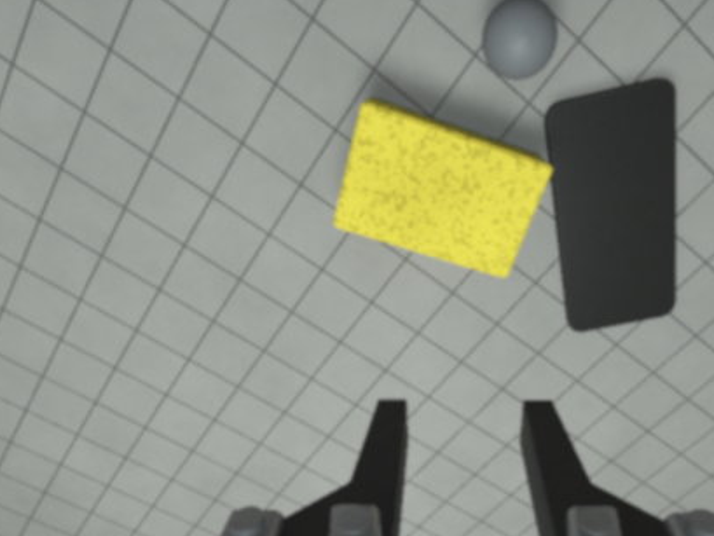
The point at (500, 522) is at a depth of 0.437 m.
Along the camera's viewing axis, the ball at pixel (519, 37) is 0.260 m out.
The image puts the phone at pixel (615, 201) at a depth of 0.311 m.
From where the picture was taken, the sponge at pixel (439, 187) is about 0.295 m away.
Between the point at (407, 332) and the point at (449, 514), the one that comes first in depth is the point at (407, 332).
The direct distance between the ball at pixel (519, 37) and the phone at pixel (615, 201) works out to 0.121 m.
